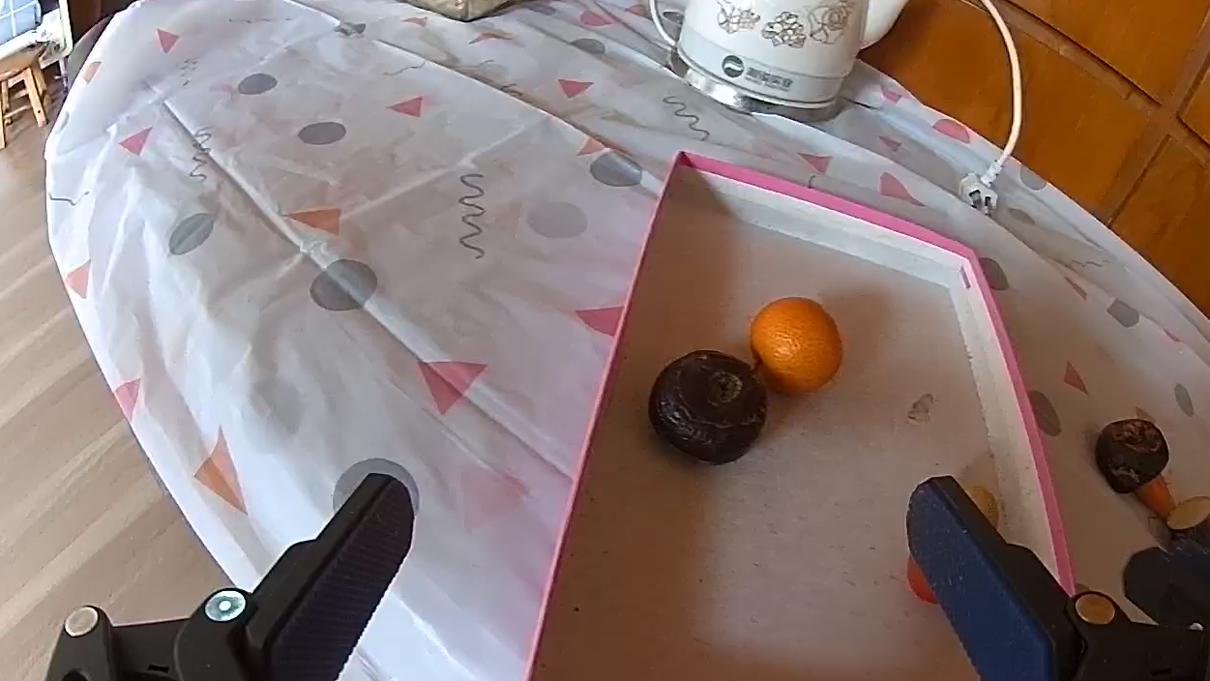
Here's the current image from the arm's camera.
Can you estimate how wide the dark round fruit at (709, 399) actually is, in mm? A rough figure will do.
40 millimetres
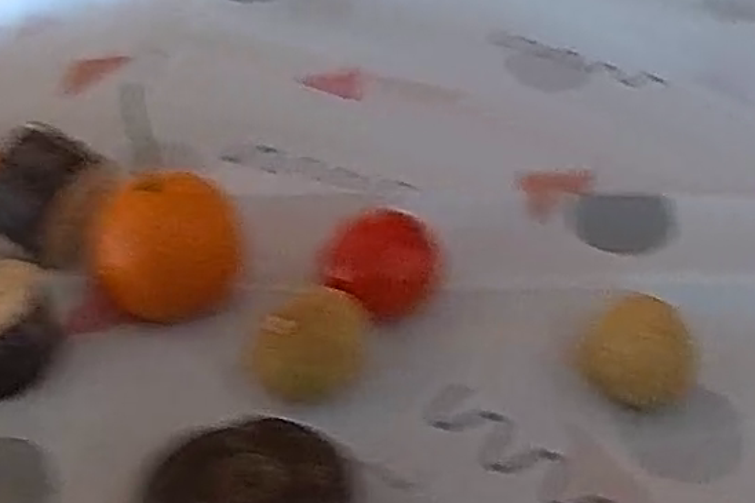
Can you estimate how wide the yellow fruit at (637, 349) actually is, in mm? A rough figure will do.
28 millimetres
